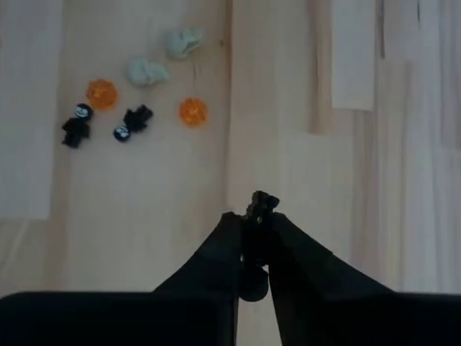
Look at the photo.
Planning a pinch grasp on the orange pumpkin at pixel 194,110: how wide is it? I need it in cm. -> 2.2 cm.
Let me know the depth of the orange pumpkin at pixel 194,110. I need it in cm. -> 25.1 cm.
